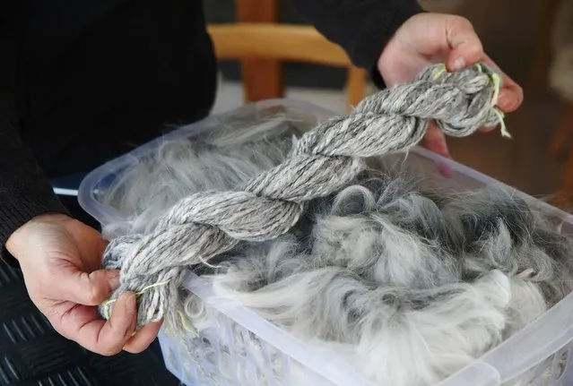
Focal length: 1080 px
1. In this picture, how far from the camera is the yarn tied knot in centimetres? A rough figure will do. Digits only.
88
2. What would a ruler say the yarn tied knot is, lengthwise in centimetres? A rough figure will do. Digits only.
37
